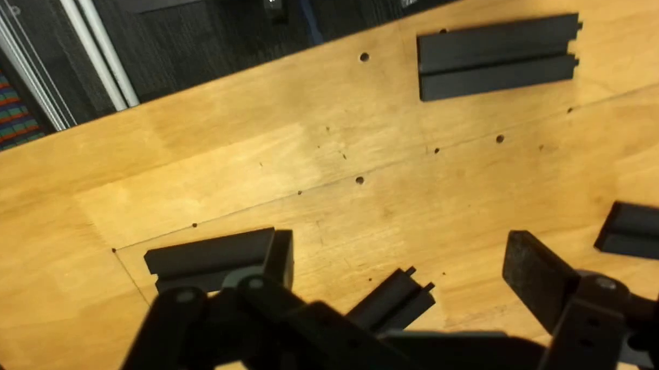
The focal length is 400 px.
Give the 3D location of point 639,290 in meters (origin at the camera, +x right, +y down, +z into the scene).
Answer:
(0.397, 0.136, 0.511)

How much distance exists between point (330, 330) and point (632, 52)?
0.475m

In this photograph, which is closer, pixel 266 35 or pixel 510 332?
pixel 510 332

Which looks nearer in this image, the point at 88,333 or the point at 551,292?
the point at 551,292

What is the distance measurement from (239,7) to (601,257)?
1030mm

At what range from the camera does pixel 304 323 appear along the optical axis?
0.294 ft

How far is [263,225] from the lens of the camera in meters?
0.466

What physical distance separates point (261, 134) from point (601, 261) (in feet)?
1.449

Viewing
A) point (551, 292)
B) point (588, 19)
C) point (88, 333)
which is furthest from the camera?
point (88, 333)

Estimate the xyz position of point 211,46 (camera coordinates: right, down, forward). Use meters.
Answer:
(-0.339, -0.398, 1.145)

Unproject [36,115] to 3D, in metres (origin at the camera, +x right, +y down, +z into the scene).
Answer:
(-0.822, -0.195, 1.107)

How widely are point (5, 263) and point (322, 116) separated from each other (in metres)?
0.420

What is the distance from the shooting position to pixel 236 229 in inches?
18.35

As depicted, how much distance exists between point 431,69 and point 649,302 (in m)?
0.323

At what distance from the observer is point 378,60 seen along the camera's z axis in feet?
1.325

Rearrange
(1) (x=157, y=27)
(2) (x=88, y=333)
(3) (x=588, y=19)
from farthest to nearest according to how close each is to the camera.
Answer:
(1) (x=157, y=27), (2) (x=88, y=333), (3) (x=588, y=19)

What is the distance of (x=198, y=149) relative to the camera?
16.93 inches

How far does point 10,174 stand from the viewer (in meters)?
0.434

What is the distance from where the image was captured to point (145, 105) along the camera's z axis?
41.1cm

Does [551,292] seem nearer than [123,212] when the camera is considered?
Yes

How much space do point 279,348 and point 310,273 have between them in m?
0.400

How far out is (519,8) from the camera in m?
0.390

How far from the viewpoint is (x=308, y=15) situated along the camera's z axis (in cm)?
111.6
